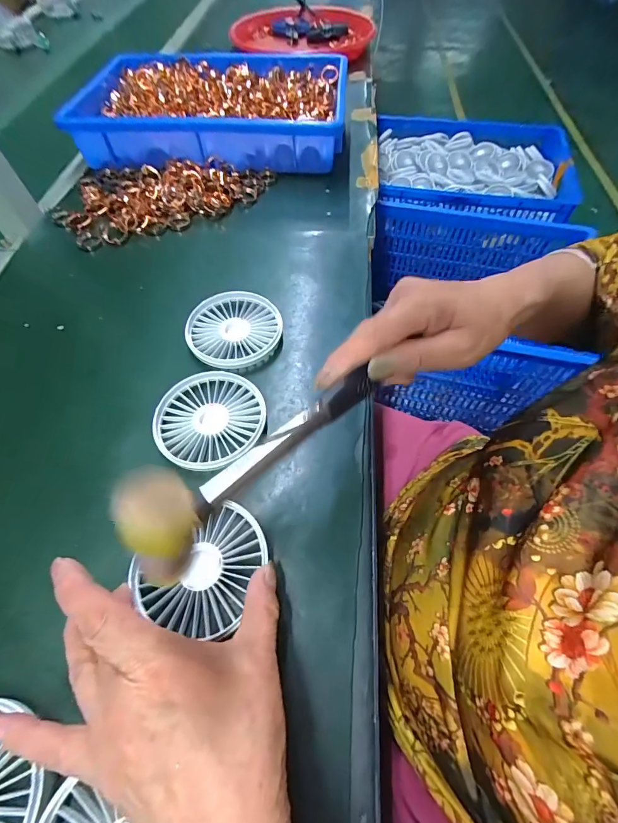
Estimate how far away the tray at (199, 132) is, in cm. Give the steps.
Opposite edges: (57, 112), (344, 119)
Actual size: about 40.9 cm
Apparent size = sqrt((344 - 57)^2 + (119 - 112)^2) = 287 px
Focal length: about 360 px
Distance from the camera = focal length * actual size / apparent size = 360 * 40.9 / 287 = 51.3 cm
